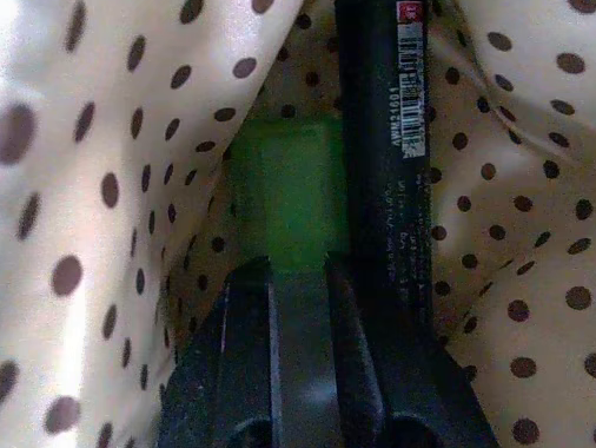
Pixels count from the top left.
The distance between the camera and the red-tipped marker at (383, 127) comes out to 9.2 cm.
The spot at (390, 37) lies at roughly 8.8 cm from the camera.
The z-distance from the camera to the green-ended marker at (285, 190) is 9.8 cm.
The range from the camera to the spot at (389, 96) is 9.1 cm.
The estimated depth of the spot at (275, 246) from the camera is 9.6 cm.
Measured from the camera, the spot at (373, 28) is 8.9 cm away.
